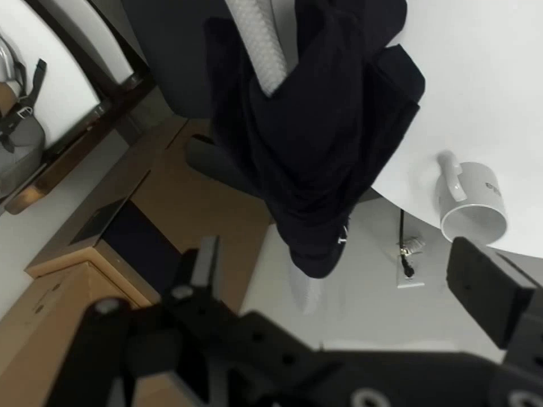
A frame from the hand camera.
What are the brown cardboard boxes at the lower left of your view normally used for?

They are normally used for storing or shipping things.

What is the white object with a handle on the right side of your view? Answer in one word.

Mug

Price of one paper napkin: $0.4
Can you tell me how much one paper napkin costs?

One paper napkin costs $0.4.

Looking at this photo, is the point at (373,339) farther from the camera than the cloth @ (317,130)?

yes

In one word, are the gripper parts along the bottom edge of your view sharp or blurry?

Blurry

